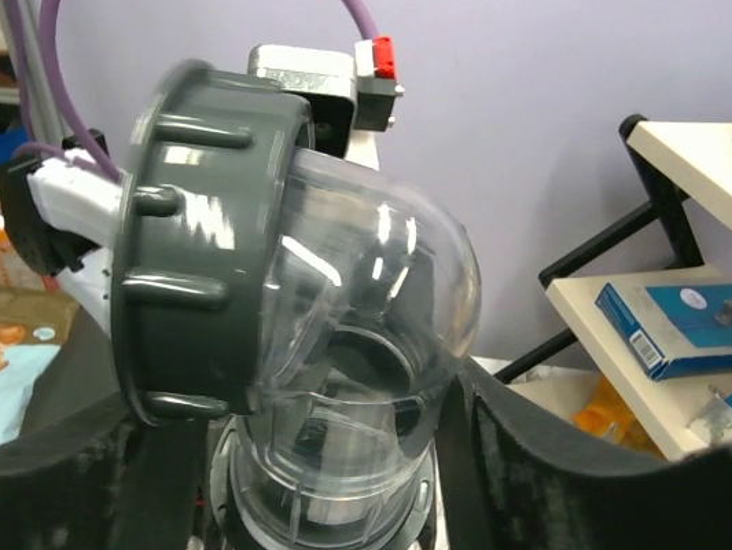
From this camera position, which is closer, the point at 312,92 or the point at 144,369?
the point at 144,369

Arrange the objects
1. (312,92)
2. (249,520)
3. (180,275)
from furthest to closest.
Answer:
1. (312,92)
2. (249,520)
3. (180,275)

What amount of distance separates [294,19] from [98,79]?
25.3 centimetres

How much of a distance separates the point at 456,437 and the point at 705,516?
61 millimetres

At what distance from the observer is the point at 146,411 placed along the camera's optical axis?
0.088 metres

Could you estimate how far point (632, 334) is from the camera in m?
0.560

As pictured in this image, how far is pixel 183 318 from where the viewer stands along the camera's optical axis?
81mm

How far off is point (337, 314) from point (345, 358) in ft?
0.035

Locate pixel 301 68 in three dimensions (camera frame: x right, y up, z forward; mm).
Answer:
(-24, 77, 199)

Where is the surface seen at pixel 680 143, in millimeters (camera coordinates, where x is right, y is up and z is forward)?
(274, 114, 479)

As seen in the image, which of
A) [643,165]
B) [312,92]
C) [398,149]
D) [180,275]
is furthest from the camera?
[398,149]

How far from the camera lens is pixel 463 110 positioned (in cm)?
62.4

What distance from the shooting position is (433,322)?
96mm

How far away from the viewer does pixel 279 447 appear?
0.119 m

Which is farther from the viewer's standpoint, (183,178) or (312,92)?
(312,92)

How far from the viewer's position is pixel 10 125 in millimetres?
2269

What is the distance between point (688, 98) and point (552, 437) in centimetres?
64.5

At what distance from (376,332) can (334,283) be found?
0.040 ft

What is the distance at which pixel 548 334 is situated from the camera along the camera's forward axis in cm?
84.7

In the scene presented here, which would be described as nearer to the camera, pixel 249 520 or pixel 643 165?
pixel 249 520

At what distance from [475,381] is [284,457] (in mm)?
46

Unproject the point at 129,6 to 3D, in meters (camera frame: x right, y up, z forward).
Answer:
(-0.258, 0.294, 0.576)

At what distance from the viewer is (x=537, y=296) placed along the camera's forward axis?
2.623ft
